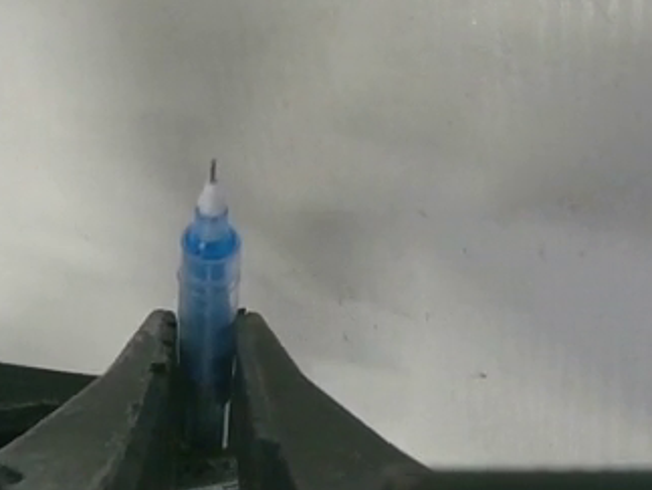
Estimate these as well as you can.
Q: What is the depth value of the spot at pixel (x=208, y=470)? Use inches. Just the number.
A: 5.6
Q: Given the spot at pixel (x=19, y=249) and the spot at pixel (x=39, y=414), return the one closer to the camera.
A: spot at pixel (x=39, y=414)
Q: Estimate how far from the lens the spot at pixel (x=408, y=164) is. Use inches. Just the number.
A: 6.6
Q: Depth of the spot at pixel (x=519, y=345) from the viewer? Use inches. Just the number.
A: 6.5
